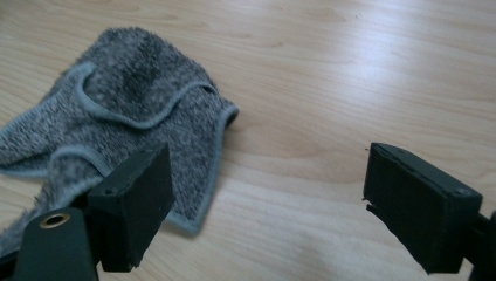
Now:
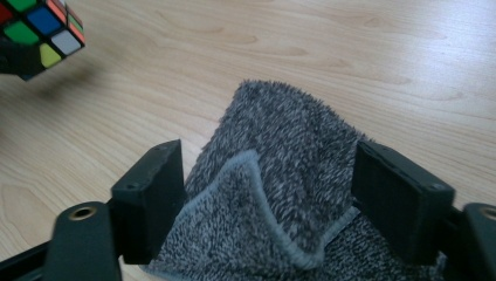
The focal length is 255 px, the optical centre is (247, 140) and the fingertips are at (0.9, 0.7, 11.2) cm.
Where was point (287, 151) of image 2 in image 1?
[115, 60]
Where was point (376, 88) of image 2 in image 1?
[223, 40]
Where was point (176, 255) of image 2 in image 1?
[17, 143]
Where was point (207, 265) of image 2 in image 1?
[45, 146]
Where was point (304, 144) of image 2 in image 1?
[131, 57]
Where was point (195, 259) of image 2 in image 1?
[34, 142]
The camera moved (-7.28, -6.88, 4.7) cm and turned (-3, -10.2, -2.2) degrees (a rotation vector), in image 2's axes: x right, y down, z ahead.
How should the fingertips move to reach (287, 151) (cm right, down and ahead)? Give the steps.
In image 1: (115, 60)
Lens distortion: small
Without the rotation = (115, 60) rotated by (3, 10.2, 2.2) degrees = (170, 47)
Disparity in x = 170 - 287 = -117 px
Pixels from centre = 170 - 247 = -77 px
Depth = (focal length × move right - pixels from centre × move ahead) / disparity = (255 × (-7.28) - (-77) × 4.7) / (-117) = (-1856.4 - (-361.9)) / (-117) = -1494.5 / (-117) = 12.8 cm
Right of the camera = (x - centre x) × depth / focal length = (287 - 247) × 12.8 / 255 = 2.0 cm
Down from the camera = (y - centre y) × depth / focal length = (151 - 140) × 12.8 / 255 = 0.6 cm
From the fingertips = (right, down, depth) - fingertips = (2.0, 0.6, 12.8) - (0.9, 0.7, 11.2) = (1.1, -0.1, 1.6) cm
If I closed now, would that point be between the fingertips? no
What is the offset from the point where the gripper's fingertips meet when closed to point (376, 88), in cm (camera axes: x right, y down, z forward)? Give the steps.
In image 1: (223, 40)
Lens distortion: small
Without the rotation = (223, 40) rotated by (3, 10.2, 2.2) degrees = (273, 24)
Disparity in x = 273 - 376 = -103 px
Pixels from centre = 273 - 247 = 26 px
Depth = (focal length × move right - pixels from centre × move ahead) / disparity = (255 × (-7.28) - 26 × 4.7) / (-103) = (-1856.4 - 122.2) / (-103) = -1978.6 / (-103) = 19.2 cm
Right of the camera = (x - centre x) × depth / focal length = (376 - 247) × 19.2 / 255 = 9.7 cm
Down from the camera = (y - centre y) × depth / focal length = (88 - 140) × 19.2 / 255 = -3.9 cm
From the fingertips = (right, down, depth) - fingertips = (9.7, -3.9, 19.2) - (0.9, 0.7, 11.2) = (8.8, -4.6, 8.0) cm
If I closed now, would that point be between the fingertips? no
